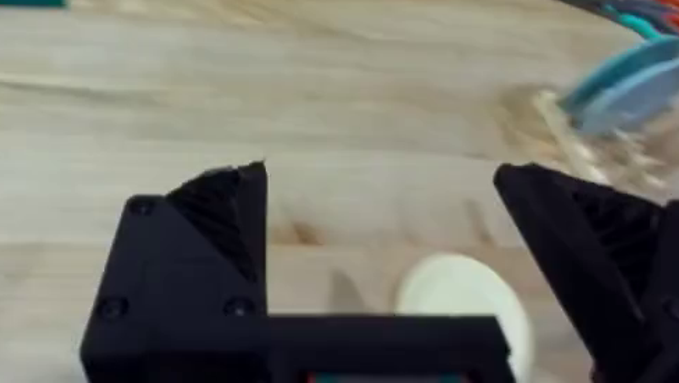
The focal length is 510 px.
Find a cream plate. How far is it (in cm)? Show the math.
Pixel: (465, 298)
Edge pixels: (409, 270), (533, 341)
Apparent span = √((533 − 409)² + (341 − 270)²) = 143 px
Physical span ≈ 11.5 cm
Distance = focal length × physical span / apparent span = 510 × 11.5 / 143 = 41.0 cm
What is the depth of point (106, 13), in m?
0.483
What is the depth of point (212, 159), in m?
0.436
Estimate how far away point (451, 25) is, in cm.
58.0
